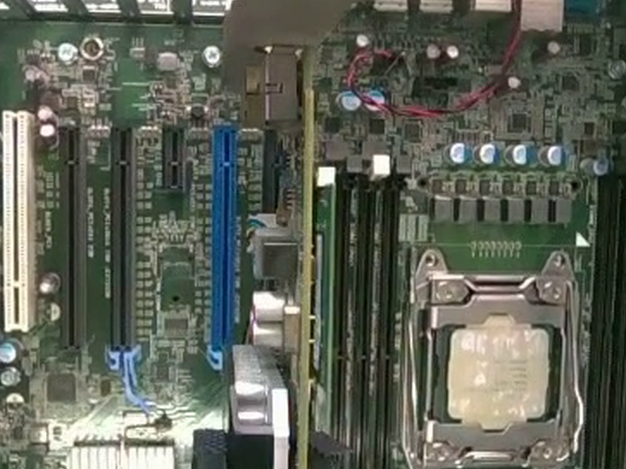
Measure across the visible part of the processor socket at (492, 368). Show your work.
Real size: about 8.2 cm
Endpoints: (492, 276), (492, 466)
Size in the image = 466 - 276 = 190 px
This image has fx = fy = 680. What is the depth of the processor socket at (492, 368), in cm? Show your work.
Distance from the camera = focal length * real size / size in the image = 680 * 8.2 / 190 = 29.3 cm
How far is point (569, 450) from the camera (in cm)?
29.4
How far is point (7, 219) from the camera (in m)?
0.264
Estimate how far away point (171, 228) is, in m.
0.280
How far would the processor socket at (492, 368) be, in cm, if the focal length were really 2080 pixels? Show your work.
Distance from the camera = focal length * real size / size in the image = 2080 * 8.2 / 190 = 89.8 cm
